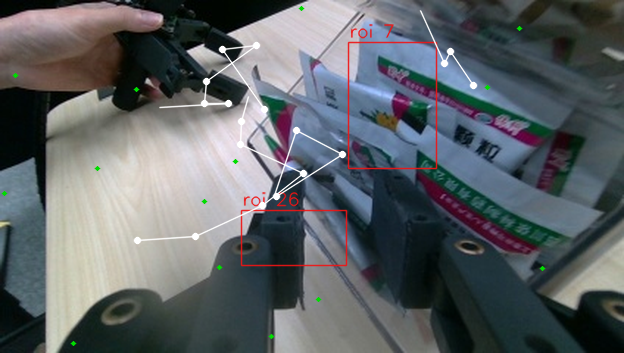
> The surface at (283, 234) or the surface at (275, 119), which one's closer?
The surface at (283, 234)
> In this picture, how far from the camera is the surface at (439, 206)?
0.113 m
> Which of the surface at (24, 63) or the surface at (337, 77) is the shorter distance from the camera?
The surface at (337, 77)
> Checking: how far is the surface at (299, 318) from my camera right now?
0.177 m
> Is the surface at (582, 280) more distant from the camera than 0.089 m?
Yep
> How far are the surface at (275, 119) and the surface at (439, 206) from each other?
0.074 m
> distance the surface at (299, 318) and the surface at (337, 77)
0.130 m
